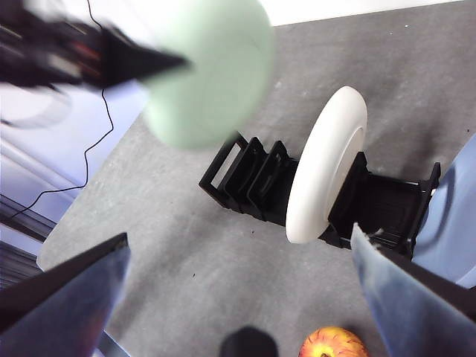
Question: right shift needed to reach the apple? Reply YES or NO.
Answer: YES

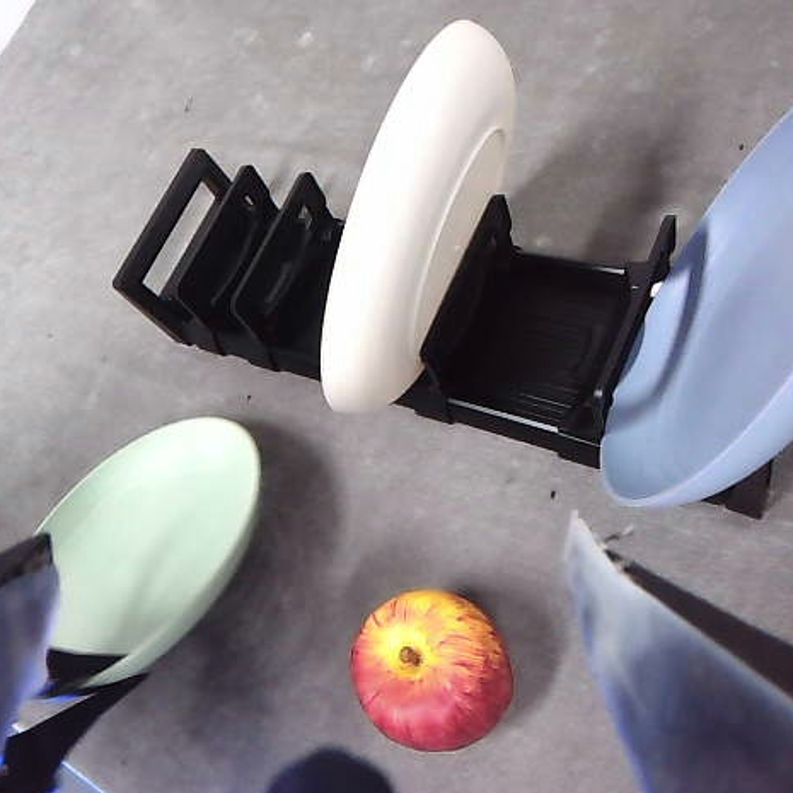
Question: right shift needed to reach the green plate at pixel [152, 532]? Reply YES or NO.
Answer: NO

